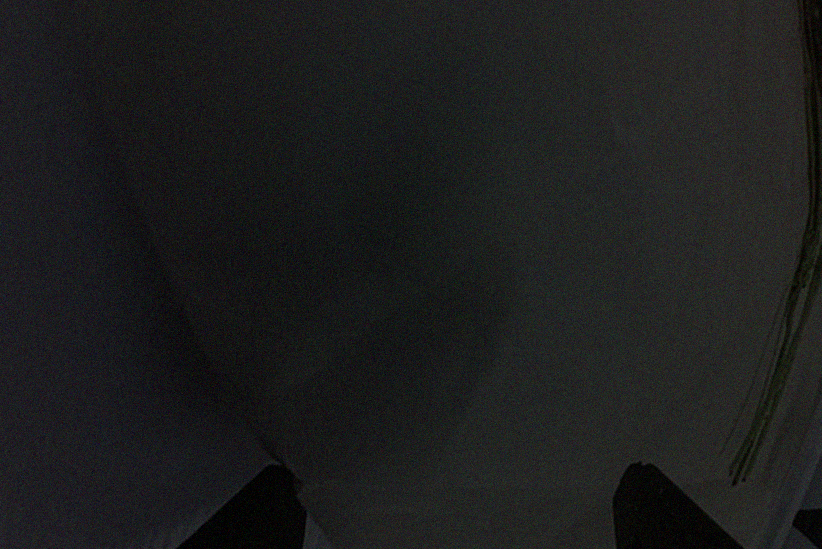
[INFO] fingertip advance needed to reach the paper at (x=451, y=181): 0.05 meters
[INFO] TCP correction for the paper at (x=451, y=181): Left 0.00 meters, up 0.05 meters
